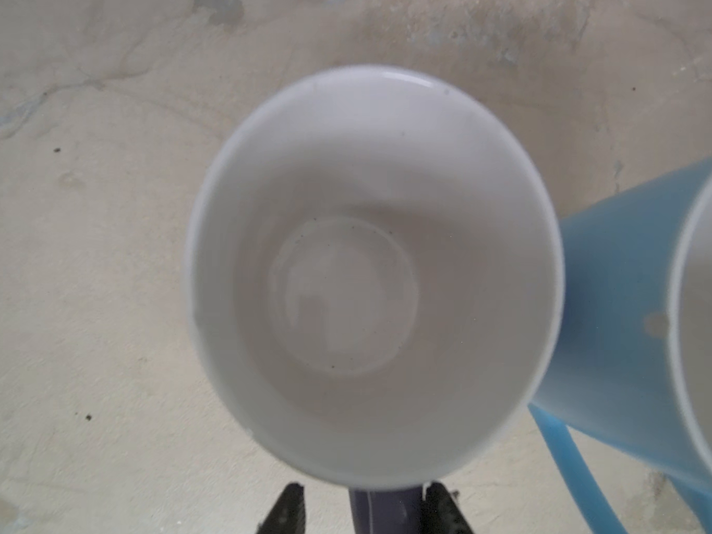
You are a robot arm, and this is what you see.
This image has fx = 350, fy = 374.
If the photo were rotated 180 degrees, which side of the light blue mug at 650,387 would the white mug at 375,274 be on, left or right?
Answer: right
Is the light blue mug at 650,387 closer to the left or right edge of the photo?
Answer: right
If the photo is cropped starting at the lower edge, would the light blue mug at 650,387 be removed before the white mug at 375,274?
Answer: yes
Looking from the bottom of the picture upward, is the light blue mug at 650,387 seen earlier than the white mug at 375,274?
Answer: yes
